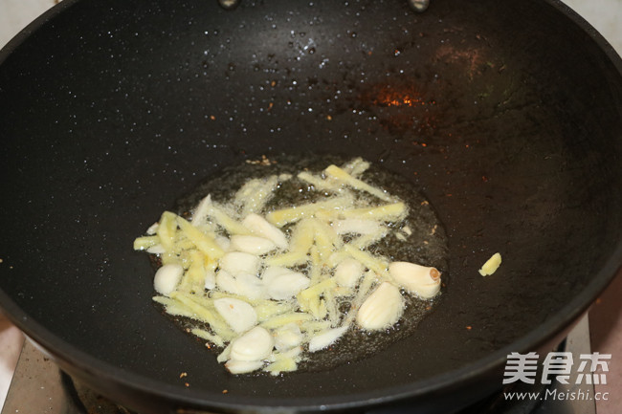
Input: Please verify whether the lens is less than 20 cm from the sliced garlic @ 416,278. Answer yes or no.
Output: no
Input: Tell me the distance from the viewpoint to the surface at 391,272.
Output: 47.8 cm
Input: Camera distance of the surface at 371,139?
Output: 53.8 cm
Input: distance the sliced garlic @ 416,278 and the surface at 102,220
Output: 15.7 cm
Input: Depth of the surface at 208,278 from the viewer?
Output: 47.9 cm
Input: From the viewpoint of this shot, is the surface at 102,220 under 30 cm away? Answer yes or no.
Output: no
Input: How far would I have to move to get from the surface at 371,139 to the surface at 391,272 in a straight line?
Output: 9.1 cm
